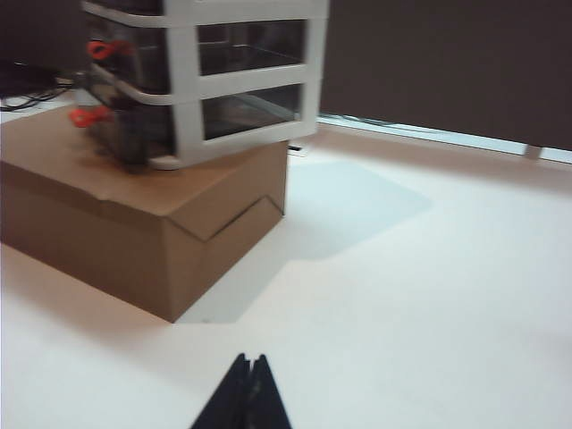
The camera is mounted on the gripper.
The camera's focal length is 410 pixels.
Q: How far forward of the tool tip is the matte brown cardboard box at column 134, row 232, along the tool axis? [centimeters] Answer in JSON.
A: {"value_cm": 16.1}
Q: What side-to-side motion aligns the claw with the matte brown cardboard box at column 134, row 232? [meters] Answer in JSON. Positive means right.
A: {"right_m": -0.099}
